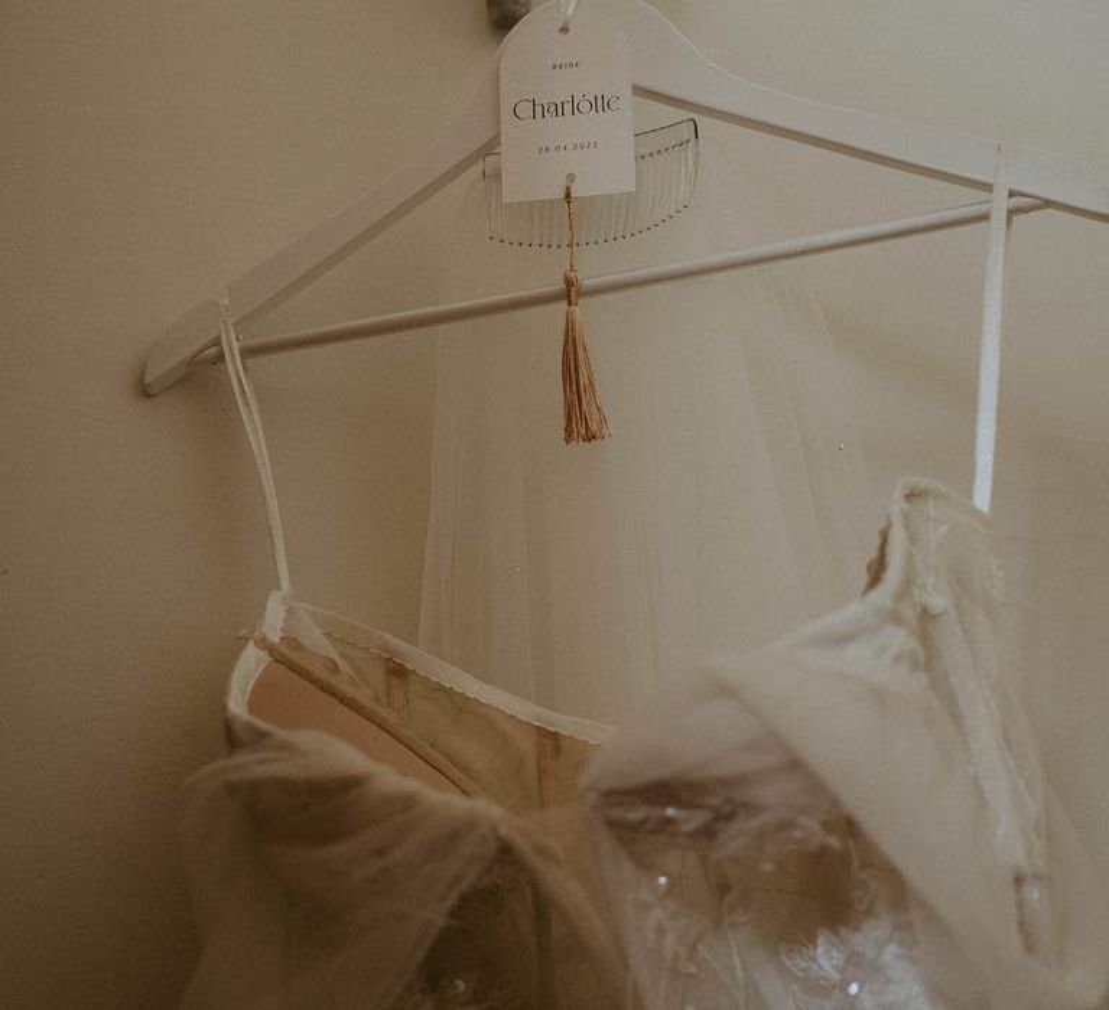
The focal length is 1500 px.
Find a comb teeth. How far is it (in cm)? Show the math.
Position in the image: (611, 208)
Opposite edges: (490, 231), (695, 168)
Apparent size = sqrt((695 - 490)^2 + (231 - 168)^2) = 214 px
Real size ≈ 10.1 cm
Depth = focal length * real size / apparent size = 1500 * 10.1 / 214 = 70.8 cm
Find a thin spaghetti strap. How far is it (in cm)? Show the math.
Position in the image: (991, 338)
Opposite edges: (982, 508), (999, 147)
Apparent size = sqrt((999 - 982)^2 + (508 - 147)^2) = 361 px
Real size ≈ 13.7 cm
Depth = focal length * real size / apparent size = 1500 * 13.7 / 361 = 56.9 cm
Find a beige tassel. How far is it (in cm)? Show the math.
Position in the image: (576, 354)
Opposite edges: (568, 178), (582, 440)
Apparent size = sqrt((582 - 568)^2 + (440 - 178)^2) = 262 px
Real size ≈ 11.3 cm
Depth = focal length * real size / apparent size = 1500 * 11.3 / 262 = 64.7 cm
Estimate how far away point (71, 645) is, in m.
0.674
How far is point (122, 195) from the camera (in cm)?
71.0
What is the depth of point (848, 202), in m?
0.807
